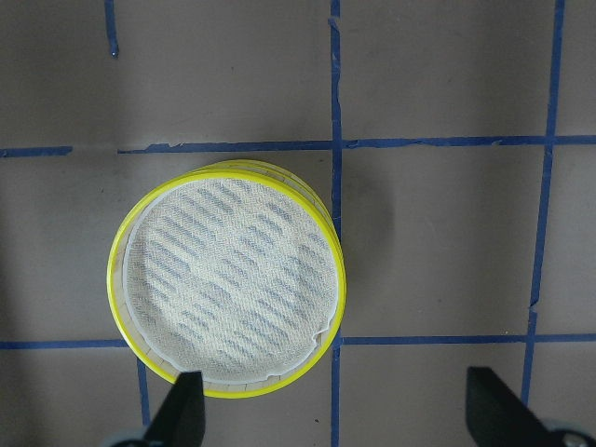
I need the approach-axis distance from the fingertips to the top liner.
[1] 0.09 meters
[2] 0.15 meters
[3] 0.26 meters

3

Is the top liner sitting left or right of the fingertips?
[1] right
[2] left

2

